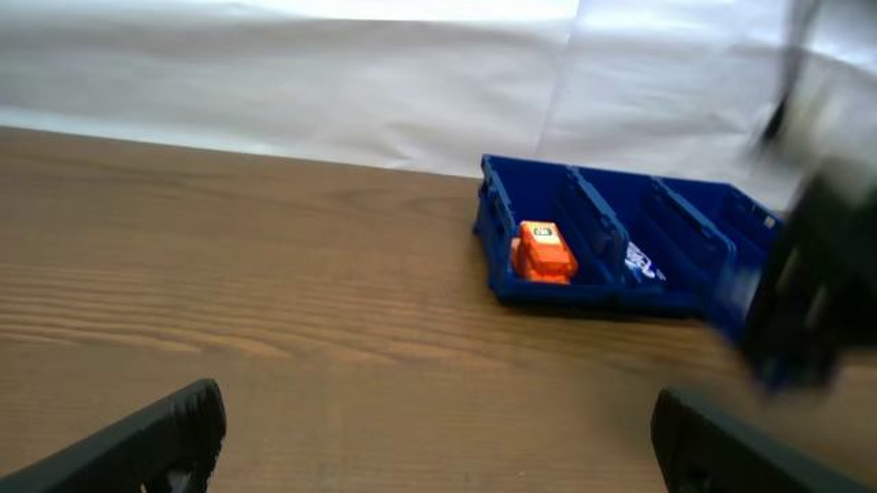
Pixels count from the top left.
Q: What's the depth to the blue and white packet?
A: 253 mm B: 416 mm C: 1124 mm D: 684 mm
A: B
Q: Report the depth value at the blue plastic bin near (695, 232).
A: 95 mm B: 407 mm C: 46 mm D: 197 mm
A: B
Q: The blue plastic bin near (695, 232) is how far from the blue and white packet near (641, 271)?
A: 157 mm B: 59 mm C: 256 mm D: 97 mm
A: B
